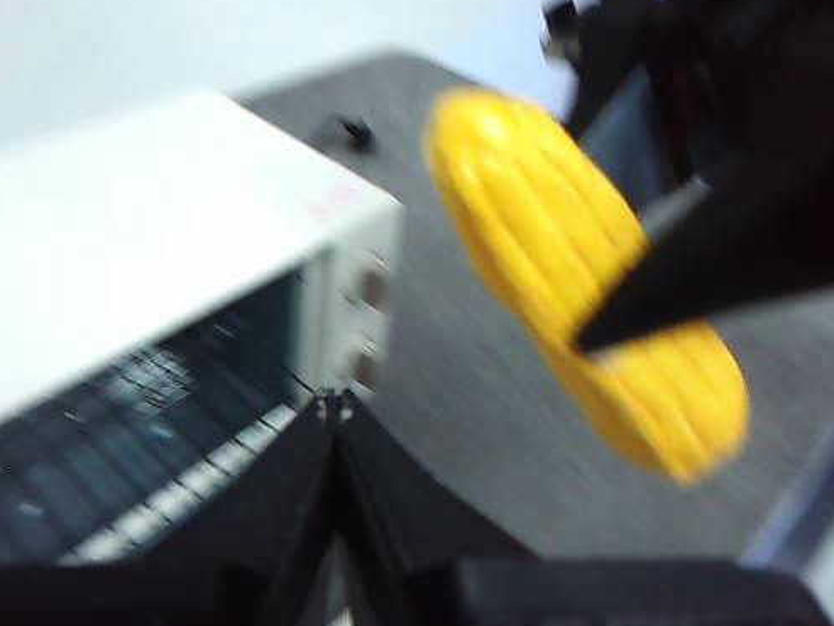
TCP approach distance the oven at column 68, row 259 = 0.299 meters
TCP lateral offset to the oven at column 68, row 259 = left: 0.150 meters
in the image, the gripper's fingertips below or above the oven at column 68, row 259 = below
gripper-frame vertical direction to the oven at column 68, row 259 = down
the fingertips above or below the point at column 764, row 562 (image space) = above
